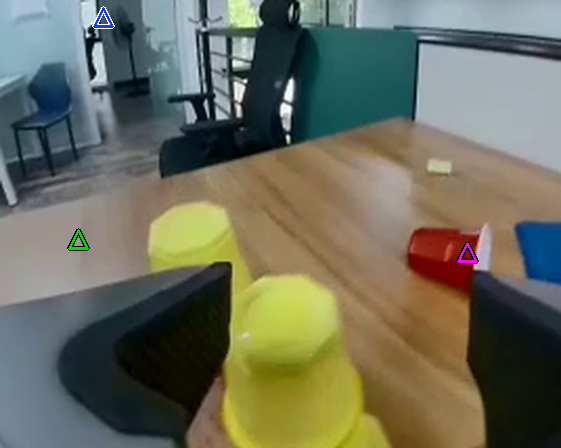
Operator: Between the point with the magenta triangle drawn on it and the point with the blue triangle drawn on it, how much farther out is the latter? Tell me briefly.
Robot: Just about 3745 mm.
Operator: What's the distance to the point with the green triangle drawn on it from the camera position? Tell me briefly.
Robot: Close to 434 mm.
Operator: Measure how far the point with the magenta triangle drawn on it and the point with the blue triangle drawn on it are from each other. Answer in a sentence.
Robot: It comes to 5666 mm.
